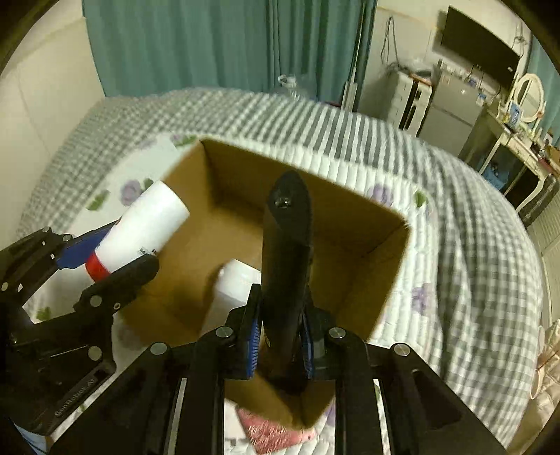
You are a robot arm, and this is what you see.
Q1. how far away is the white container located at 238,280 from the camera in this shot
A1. 21.5 centimetres

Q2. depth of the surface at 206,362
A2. 6.2 centimetres

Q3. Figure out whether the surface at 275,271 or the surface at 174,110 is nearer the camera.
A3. The surface at 275,271

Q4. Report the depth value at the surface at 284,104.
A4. 40.9 centimetres

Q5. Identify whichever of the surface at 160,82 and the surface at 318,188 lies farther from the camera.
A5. The surface at 160,82

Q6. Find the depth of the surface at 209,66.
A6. 103.5 centimetres

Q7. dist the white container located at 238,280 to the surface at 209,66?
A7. 146.8 centimetres

